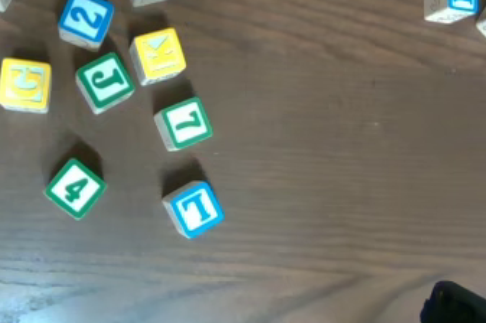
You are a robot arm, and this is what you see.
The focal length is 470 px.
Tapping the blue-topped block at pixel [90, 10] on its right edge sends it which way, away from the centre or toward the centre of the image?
away from the centre
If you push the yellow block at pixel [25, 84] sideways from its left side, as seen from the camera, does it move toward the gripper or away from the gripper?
toward the gripper
